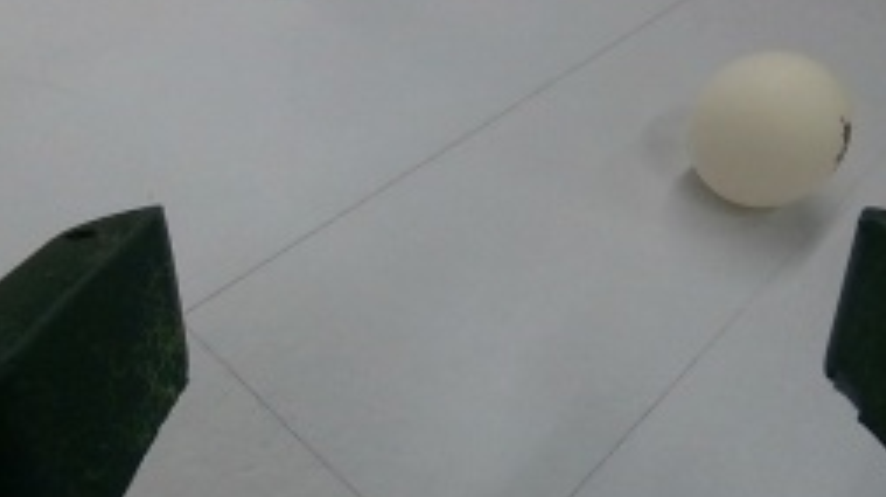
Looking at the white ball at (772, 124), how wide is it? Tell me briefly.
Roughly 3.7 cm.

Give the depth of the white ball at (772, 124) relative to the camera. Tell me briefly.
Somewhere near 18.5 cm.

